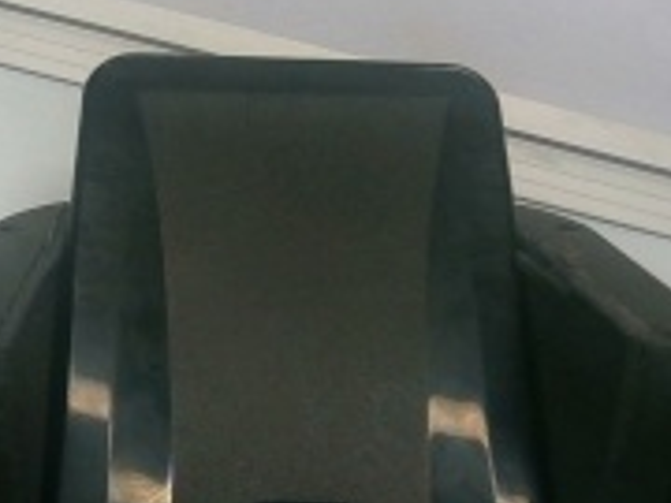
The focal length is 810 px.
> how about the spot at (x=214, y=76), is it farther than 70 millimeters from the camera
Write 1 for yes and 0 for no.
1
> How far does the spot at (x=150, y=482) lie from the point of view of this shot?
About 75 millimeters
> Estimate the distance between the camera and the spot at (x=117, y=251).
About 87 millimeters
> Let me check the distance from the spot at (x=564, y=42) to the spot at (x=344, y=441).
About 104 millimeters
> I need to know which of the spot at (x=564, y=42) and the spot at (x=344, y=441) is farther from the camera.
The spot at (x=564, y=42)
> How far back from the lens is the spot at (x=95, y=76)?
About 97 millimeters
